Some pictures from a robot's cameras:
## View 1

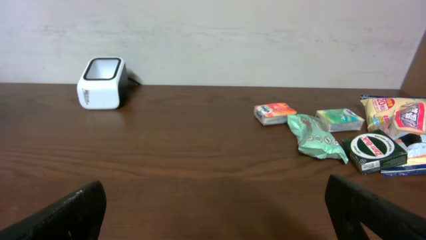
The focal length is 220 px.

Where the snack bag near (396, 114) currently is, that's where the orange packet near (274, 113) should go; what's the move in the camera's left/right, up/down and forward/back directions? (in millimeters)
Right by 216 mm, down by 4 mm, back by 43 mm
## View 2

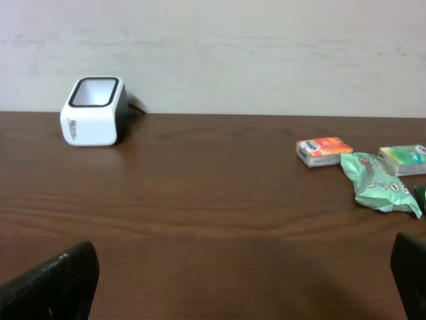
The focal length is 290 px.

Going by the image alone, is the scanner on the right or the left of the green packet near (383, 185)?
Left
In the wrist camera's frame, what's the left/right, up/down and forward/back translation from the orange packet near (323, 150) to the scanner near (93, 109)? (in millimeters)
Left by 358 mm, up by 66 mm, forward by 7 mm
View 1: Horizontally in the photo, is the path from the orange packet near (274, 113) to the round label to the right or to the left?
Right
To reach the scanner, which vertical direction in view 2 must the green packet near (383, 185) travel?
Up
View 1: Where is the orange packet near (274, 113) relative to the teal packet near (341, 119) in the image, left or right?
Left
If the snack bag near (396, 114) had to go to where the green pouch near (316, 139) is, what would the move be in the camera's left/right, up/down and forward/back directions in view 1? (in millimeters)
Left by 172 mm, down by 42 mm, back by 44 mm
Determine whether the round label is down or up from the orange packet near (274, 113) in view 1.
Down
